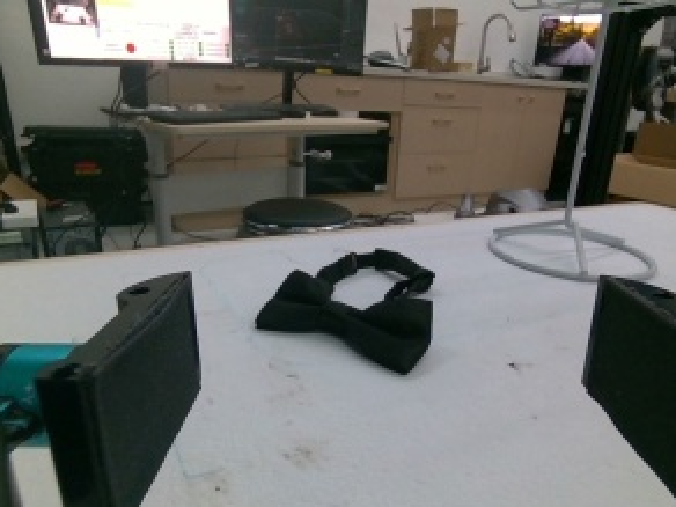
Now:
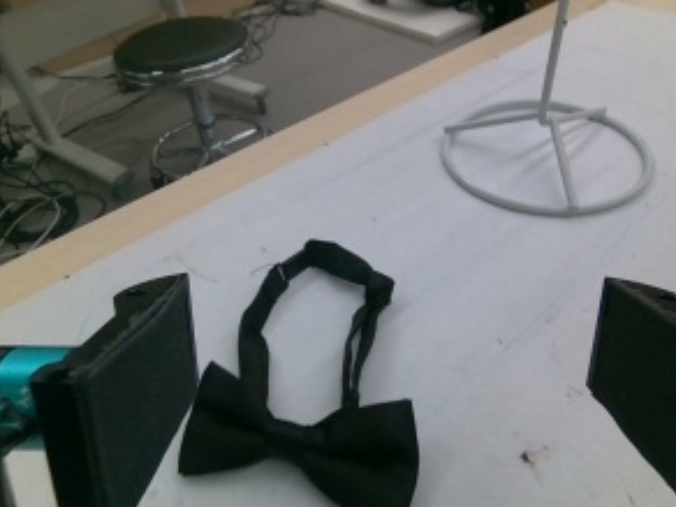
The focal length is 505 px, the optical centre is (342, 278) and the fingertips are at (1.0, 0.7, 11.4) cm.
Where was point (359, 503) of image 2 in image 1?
[380, 352]
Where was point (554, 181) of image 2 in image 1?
[574, 265]
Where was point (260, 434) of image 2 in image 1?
[319, 305]
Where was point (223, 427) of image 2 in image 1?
[292, 302]
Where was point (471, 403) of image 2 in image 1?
[478, 338]
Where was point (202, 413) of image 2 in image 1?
[278, 298]
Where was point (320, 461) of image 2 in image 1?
[358, 323]
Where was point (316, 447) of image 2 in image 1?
[357, 315]
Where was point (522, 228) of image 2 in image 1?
[541, 279]
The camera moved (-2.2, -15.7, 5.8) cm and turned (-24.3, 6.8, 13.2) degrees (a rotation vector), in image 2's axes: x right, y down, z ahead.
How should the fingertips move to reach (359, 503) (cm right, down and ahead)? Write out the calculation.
Same point in image 1: (380, 352)
Lens distortion: small
With the camera's turn undone = (380, 352) rotated by (24.3, -6.8, -13.2) degrees = (311, 131)
Shift in y = 131 - 503 = -372 px
Pixels from centre = 131 - 278 = -147 px
Depth = (focal length * move down - pixels from centre * move ahead) / shift = (505 * (-15.7) - (-147) * 5.8) / (-372) = (-7928.5 - (-852.6)) / (-372) = -7075.9 / (-372) = 19.0 cm
Right of the camera = (x - centre x) * depth / focal length = (359 - 342) * 19.0 / 505 = 0.6 cm
Down from the camera = (y - centre y) * depth / focal length = (503 - 278) * 19.0 / 505 = 8.5 cm
From the fingertips = (right, down, depth) - fingertips = (0.6, 8.5, 19.0) - (1.0, 0.7, 11.4) = (-0.4, 7.8, 7.6) cm
Is that point where the fingertips would close? no
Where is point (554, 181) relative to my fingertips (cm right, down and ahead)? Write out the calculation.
Same point in image 1: (574, 265)
Lens distortion: small
With the camera's turn undone = (574, 265) rotated by (24.3, -6.8, -13.2) degrees = (494, -11)
Shift in y = -11 - 181 = -192 px
Pixels from centre = -11 - 278 = -289 px
Depth = (focal length * move down - pixels from centre * move ahead) / shift = (505 * (-15.7) - (-289) * 5.8) / (-192) = (-7928.5 - (-1676.2)) / (-192) = -6252.3 / (-192) = 32.6 cm
Right of the camera = (x - centre x) * depth / focal length = (554 - 342) * 32.6 / 505 = 13.7 cm
Down from the camera = (y - centre y) * depth / focal length = (181 - 278) * 32.6 / 505 = -6.3 cm
From the fingertips = (right, down, depth) - fingertips = (13.7, -6.3, 32.6) - (1.0, 0.7, 11.4) = (12.7, -7.0, 21.2) cm
Is that point where the fingertips would close? no
